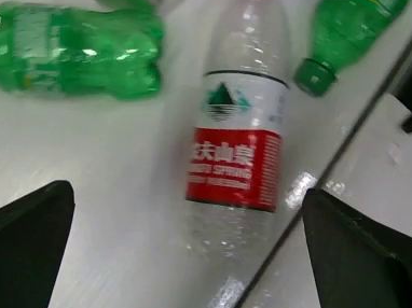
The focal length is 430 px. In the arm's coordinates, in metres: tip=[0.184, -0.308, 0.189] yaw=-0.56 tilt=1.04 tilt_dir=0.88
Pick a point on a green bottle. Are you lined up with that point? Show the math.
Green bottle: at (45, 49)
Where the gripper would land if lowered vertically: (145, 200)
Offset right in the image ≈ -0.068 m
Offset up in the image ≈ 0.091 m
Image right, in the arm's axes = (cos(yaw), sin(yaw)) = (cos(-0.56), sin(-0.56)) = (0.847, -0.531)
Image up, in the arm's axes = (-sin(yaw), cos(yaw)) = (0.531, 0.847)
Move = offset right · image right + offset up · image up = -0.068 · (0.847, -0.531) + 0.091 · (0.531, 0.847) = (-0.009, 0.113) m
New position = tip + move = (0.184, -0.308) + (-0.009, 0.113) = (0.175, -0.195) m
Length of the move = √((-0.009)² + 0.113²) = 0.113 m
Lined up (within 0.02 m)? 0.113 ≥ 0.02, so no
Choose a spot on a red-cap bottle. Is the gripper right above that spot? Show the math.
Red-cap bottle: at (238, 126)
Where the gripper would land if lowered vertically: (145, 200)
Offset right in the image ≈ 0.054 m
Offset up in the image ≈ 0.048 m
Image right, in the arm's axes = (cos(yaw), sin(yaw)) = (cos(-0.56), sin(-0.56)) = (0.847, -0.531)
Image up, in the arm's axes = (-sin(yaw), cos(yaw)) = (0.531, 0.847)
Move = offset right · image right + offset up · image up = 0.054 · (0.847, -0.531) + 0.048 · (0.531, 0.847) = (0.071, 0.012) m
New position = tip + move = (0.184, -0.308) + (0.071, 0.012) = (0.255, -0.296) m
Length of the move = √(0.071² + 0.012²) = 0.072 m
Lined up (within 0.02 m)? 0.072 ≥ 0.02, so no
